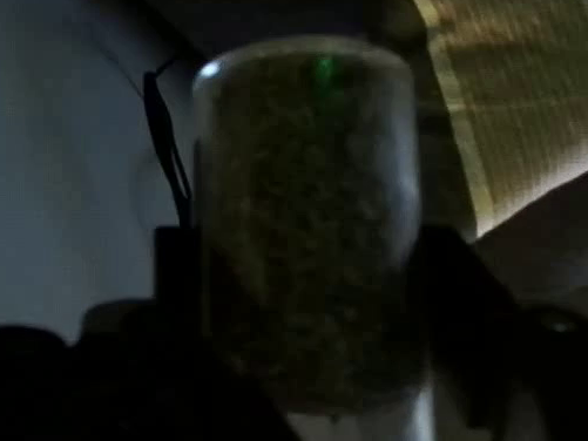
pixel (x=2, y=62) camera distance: 51.3 cm
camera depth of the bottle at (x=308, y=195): 15.1 cm
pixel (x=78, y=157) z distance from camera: 56.0 cm
